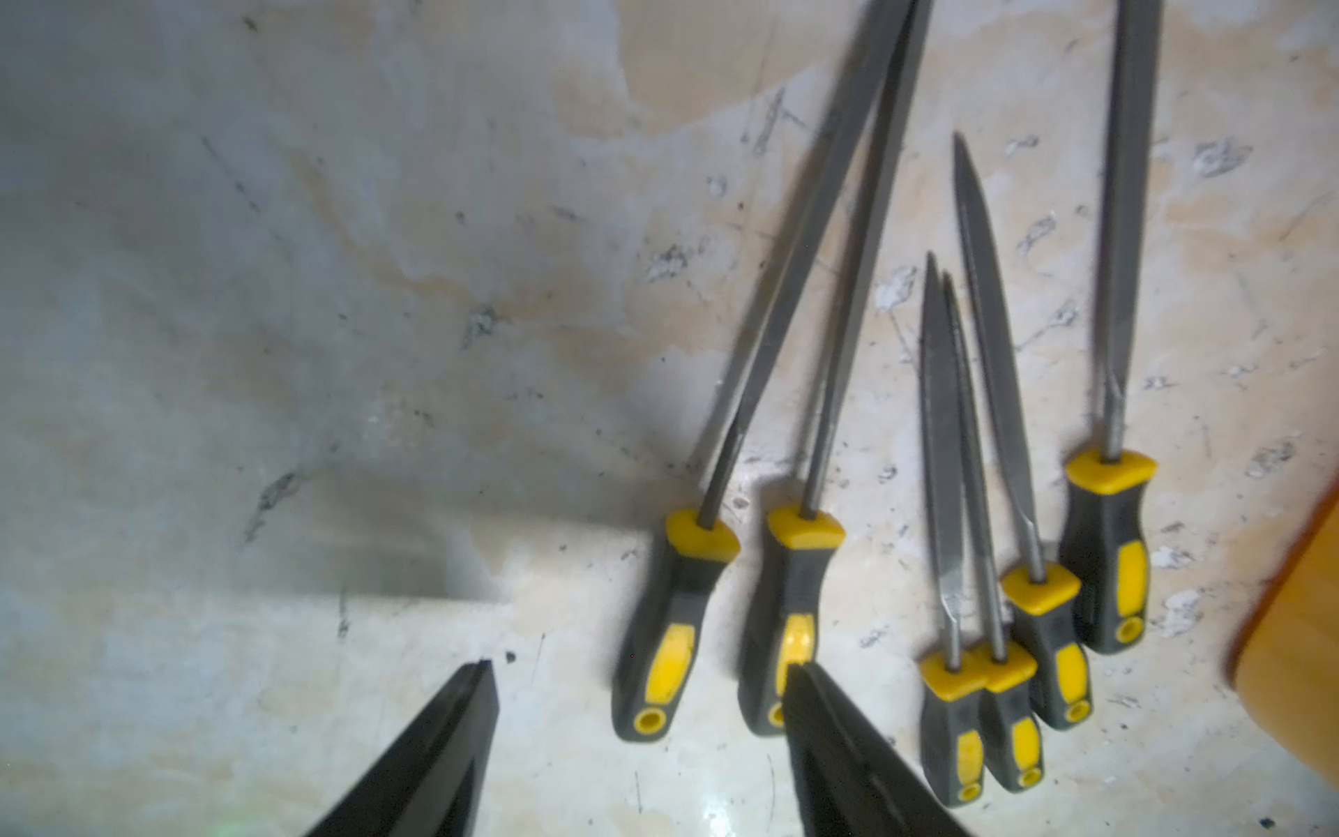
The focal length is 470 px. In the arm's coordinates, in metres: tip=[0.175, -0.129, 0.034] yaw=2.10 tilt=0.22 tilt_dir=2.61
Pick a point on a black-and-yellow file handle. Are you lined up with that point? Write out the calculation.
Black-and-yellow file handle: pixel (657, 658)
Where the gripper would land: (638, 622)
Offset right in the picture ~ 0.004 m
Offset up in the picture ~ -0.007 m
Picture right, in the arm's axes = (cos(yaw), sin(yaw)) = (cos(2.10), sin(2.10)) = (-0.505, 0.863)
Picture up, in the arm's axes = (-sin(yaw), cos(yaw)) = (-0.863, -0.505)
Move = offset right * picture right + offset up * picture up = 0.004 * (-0.505, 0.863) + (-0.007) * (-0.863, -0.505) = (0.004, 0.007) m
Target = tip + move = (0.175, -0.129) + (0.004, 0.007) = (0.179, -0.122) m
Distance to move = sqrt(0.004**2 + 0.007**2) = 0.008 m
Lined up (within 0.02 m)? 0.008 < 0.02, so yes
